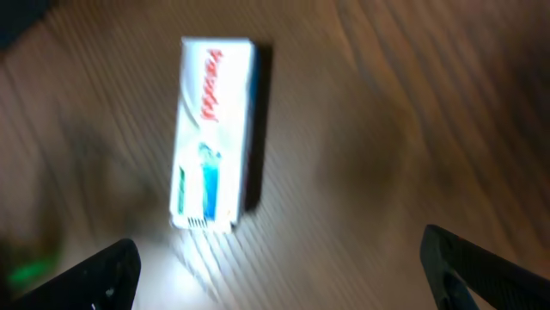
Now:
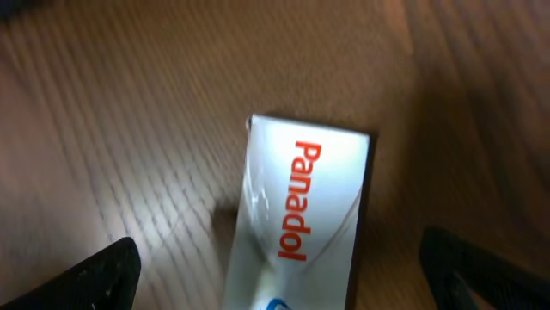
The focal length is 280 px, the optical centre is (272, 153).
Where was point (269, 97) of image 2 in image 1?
[203, 27]
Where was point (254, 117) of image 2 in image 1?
[188, 38]
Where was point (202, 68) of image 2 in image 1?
[161, 15]
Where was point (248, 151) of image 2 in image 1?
[183, 58]
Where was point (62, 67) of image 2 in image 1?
[83, 29]
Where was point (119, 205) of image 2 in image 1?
[124, 109]
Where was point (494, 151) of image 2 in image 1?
[356, 40]
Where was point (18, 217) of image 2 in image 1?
[73, 124]
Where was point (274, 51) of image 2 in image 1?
out of view
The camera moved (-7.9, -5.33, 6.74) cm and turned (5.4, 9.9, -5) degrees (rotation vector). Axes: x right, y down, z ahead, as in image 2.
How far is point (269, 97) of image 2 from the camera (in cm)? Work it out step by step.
Match in image 1: (203, 27)
Lens distortion: small
Without the rotation = (203, 27) rotated by (-5.4, -9.9, 5) degrees = (163, 44)
Shift in x = 163 - 269 = -106 px
Pixels from centre = 163 - 272 = -109 px
Depth = (focal length * move right - pixels from centre * move ahead) / shift = (280 * (-7.9) - (-109) * 6.74) / (-106) = (-2212 - (-734.66)) / (-106) = -1477.34 / (-106) = 13.9 cm
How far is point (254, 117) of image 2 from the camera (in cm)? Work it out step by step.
Match in image 1: (188, 38)
Lens distortion: small
Without the rotation = (188, 38) rotated by (-5.4, -9.9, 5) degrees = (146, 52)
Shift in x = 146 - 254 = -108 px
Pixels from centre = 146 - 272 = -126 px
Depth = (focal length * move right - pixels from centre * move ahead) / shift = (280 * (-7.9) - (-126) * 6.74) / (-108) = (-2212 - (-849.24)) / (-108) = -1362.76 / (-108) = 12.6 cm
